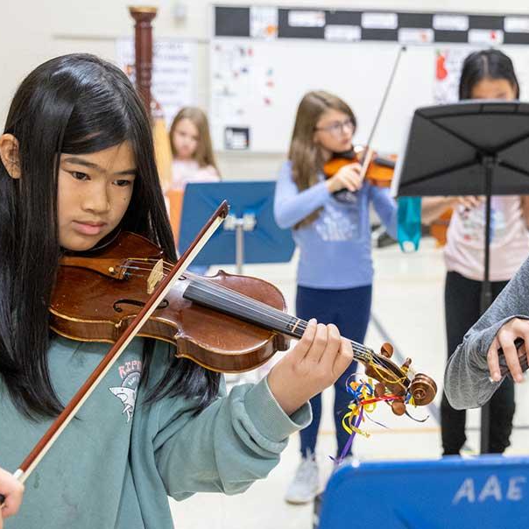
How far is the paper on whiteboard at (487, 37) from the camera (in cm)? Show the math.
Edges: (468, 37), (503, 38)
Actual size ≈ 30.9 cm
Apparent size = √((503 − 468)² + (38 − 37)²) = 35 px
Focal length ≈ 960 px
Distance = focal length × actual size / apparent size = 960 × 30.9 / 35 = 847.5 cm
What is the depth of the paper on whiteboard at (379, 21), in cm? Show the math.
Edges: (361, 20), (398, 21)
Actual size ≈ 31.9 cm
Apparent size = √((398 − 361)² + (21 − 20)²) = 37 px
Distance = focal length × actual size / apparent size = 960 × 31.9 / 37 = 827.7 cm
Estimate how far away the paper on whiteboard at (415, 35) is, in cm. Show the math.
Edges: (398, 36), (433, 36)
Actual size ≈ 31.2 cm
Apparent size = 433 − 398 = 35 px
Distance = focal length × actual size / apparent size = 960 × 31.2 / 35 = 855.8 cm
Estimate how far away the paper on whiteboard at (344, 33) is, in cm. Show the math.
Edges: (324, 32), (361, 34)
Actual size ≈ 31.3 cm
Apparent size = √((361 − 324)² + (34 − 32)²) = 37 px
Distance = focal length × actual size / apparent size = 960 × 31.3 / 37 = 812.1 cm
